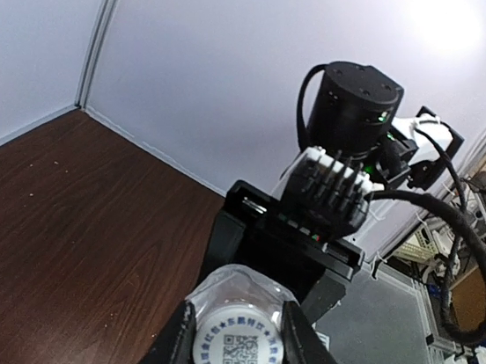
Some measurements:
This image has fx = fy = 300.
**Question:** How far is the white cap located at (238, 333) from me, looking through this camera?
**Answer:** 7.6 centimetres

